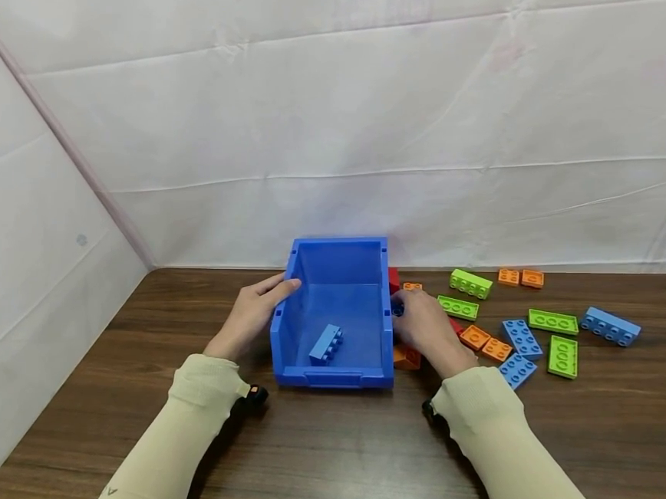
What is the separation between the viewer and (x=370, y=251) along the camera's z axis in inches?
24.11

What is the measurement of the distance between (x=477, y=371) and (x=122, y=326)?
0.567m

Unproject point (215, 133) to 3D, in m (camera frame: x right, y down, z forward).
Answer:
(-0.169, -0.185, 0.519)

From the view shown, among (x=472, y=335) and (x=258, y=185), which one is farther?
(x=258, y=185)

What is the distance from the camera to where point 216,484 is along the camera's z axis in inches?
16.17

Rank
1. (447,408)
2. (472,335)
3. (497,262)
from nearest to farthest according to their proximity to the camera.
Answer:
1. (447,408)
2. (472,335)
3. (497,262)

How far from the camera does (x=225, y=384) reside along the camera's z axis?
407 mm

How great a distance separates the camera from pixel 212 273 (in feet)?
2.272

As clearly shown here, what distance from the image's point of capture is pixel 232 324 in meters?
0.453

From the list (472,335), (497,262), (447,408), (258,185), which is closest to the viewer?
(447,408)

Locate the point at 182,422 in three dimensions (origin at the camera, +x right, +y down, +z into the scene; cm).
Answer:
(-15.9, 20.4, 37.7)

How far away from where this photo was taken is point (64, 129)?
510 mm

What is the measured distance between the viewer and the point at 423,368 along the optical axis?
50.5 cm

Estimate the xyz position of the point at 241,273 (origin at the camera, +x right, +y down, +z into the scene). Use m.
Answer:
(-0.172, 0.051, 0.679)

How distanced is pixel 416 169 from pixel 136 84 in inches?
15.72

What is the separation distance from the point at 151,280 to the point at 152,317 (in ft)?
0.366

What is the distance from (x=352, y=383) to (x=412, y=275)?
27.8 centimetres

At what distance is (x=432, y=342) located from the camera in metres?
0.428

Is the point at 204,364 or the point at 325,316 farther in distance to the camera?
the point at 325,316

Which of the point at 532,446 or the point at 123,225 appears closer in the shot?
the point at 532,446

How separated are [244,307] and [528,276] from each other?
479mm

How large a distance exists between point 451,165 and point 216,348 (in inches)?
16.79

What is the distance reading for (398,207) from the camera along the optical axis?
1.939 feet
